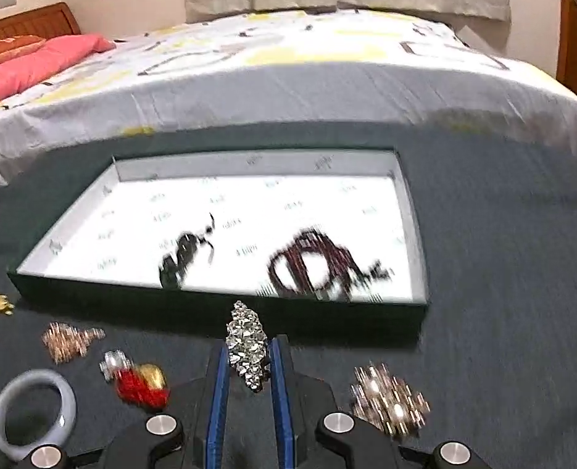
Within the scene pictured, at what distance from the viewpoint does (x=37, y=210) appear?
0.409 m

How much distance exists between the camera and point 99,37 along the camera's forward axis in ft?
4.758

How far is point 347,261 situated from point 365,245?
0.108 ft

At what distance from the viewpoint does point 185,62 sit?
2.481ft

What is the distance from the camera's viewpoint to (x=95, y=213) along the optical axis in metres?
0.379

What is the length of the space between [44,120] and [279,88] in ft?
1.739

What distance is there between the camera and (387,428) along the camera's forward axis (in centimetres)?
17.2

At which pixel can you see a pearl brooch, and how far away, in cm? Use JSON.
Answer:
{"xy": [386, 395], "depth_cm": 18.3}

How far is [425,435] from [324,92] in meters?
0.517

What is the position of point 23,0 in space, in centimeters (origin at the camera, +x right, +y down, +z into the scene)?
(-146.4, -139.9, 146.6)

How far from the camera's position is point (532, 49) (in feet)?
5.189

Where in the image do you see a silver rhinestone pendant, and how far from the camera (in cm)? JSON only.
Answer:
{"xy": [245, 352], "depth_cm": 12.5}

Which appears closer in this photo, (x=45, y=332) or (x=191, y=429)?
(x=191, y=429)

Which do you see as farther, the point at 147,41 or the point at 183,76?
the point at 147,41

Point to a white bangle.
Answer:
(31, 415)

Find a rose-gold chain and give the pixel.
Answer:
[66,342]

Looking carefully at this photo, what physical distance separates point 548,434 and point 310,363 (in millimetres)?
157

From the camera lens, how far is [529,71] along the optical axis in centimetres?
59.7

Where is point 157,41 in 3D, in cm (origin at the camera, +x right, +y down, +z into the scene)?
(-51.2, -79.6, 133.1)

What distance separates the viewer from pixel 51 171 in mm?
528

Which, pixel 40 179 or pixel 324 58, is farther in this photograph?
pixel 324 58
